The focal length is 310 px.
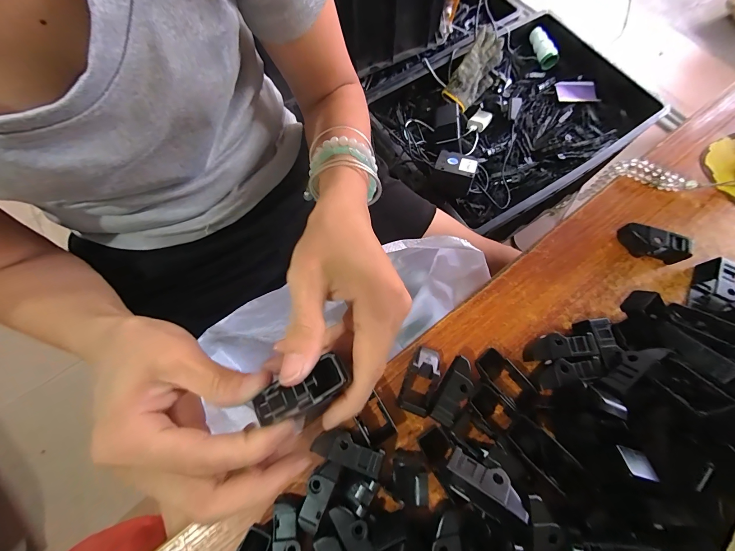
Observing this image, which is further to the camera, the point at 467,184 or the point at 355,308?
the point at 467,184

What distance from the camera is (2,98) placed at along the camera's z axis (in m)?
0.146

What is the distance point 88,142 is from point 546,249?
0.335 meters

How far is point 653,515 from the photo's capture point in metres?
0.183

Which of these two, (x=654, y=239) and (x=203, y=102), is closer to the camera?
(x=203, y=102)

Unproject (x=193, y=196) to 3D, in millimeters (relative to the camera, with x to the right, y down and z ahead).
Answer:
(-156, -71, 277)

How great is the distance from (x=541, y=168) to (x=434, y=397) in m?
0.679

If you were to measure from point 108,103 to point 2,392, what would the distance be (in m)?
1.060

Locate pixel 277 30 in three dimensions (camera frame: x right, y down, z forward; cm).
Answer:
(-6.6, -18.1, 22.8)

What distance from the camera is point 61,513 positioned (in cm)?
70.1

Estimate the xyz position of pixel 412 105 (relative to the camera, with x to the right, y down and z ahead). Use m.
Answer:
(0.110, -0.416, 0.753)

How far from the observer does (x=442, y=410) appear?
0.707ft

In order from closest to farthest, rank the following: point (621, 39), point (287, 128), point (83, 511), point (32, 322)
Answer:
point (32, 322)
point (287, 128)
point (83, 511)
point (621, 39)

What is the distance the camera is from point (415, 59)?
0.795 m

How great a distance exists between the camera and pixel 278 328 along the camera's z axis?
34.0 cm

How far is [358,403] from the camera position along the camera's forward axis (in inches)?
6.11

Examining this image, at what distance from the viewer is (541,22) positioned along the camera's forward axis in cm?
79.5

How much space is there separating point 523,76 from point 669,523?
3.052 ft

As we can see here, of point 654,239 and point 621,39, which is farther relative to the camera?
point 621,39

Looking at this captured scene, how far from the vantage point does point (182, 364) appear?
0.155m

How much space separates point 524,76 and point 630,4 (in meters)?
1.035

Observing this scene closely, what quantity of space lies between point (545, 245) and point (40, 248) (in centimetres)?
44.7

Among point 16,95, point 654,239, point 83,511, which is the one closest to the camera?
point 16,95
